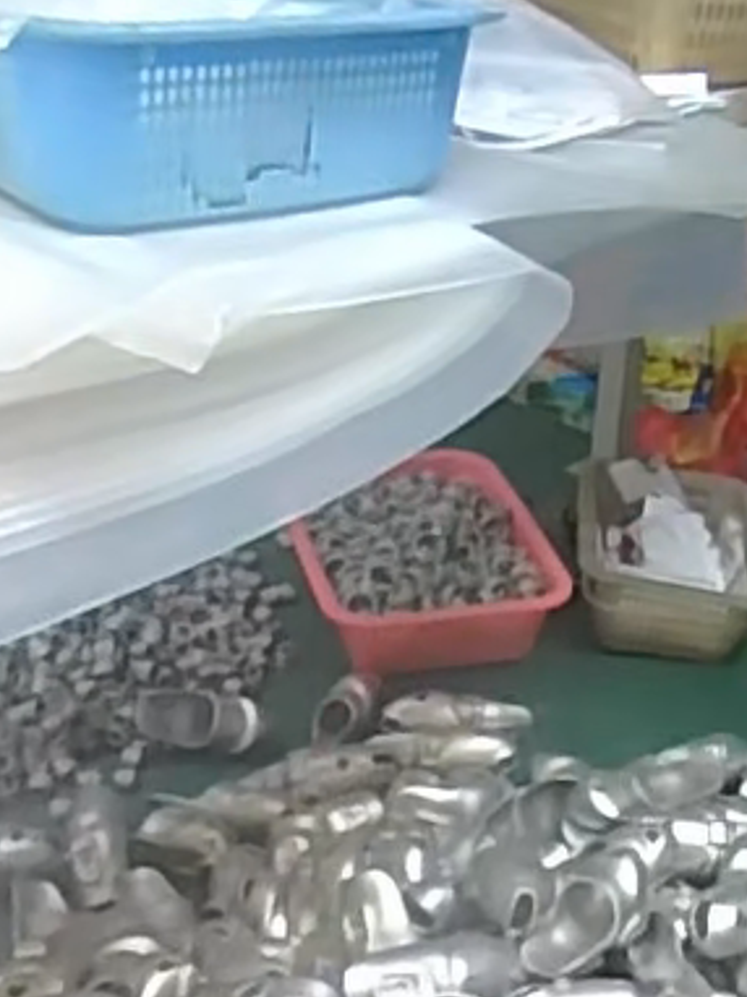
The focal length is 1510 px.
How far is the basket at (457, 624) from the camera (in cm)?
120.8
